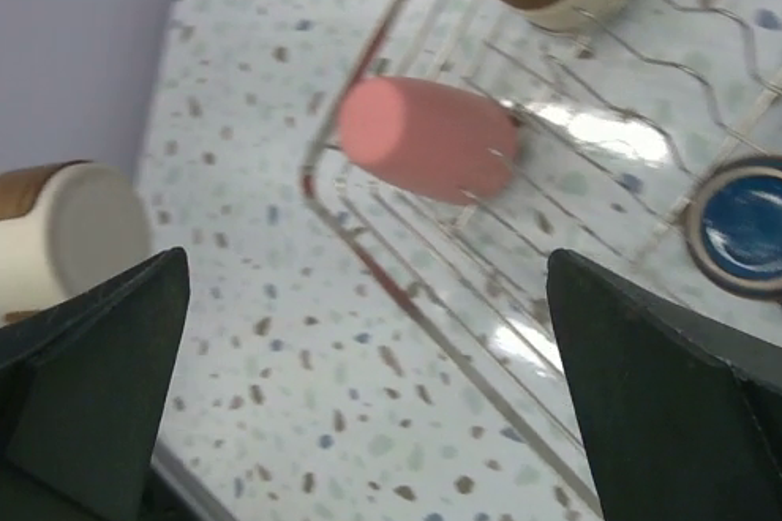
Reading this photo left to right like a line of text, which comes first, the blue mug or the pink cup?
the pink cup

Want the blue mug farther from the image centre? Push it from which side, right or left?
left

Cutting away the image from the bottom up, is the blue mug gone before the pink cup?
yes

